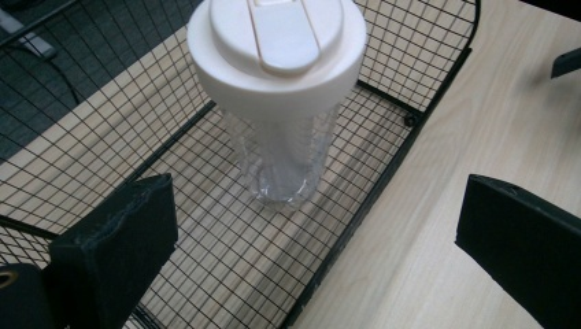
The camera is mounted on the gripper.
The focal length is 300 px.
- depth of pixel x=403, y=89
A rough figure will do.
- roughly 35 cm
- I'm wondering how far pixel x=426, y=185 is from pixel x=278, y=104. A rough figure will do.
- roughly 23 cm
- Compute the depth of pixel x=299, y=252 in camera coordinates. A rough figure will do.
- roughly 27 cm
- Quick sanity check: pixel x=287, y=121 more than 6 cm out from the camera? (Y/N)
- Y
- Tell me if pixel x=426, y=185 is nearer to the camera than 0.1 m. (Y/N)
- N
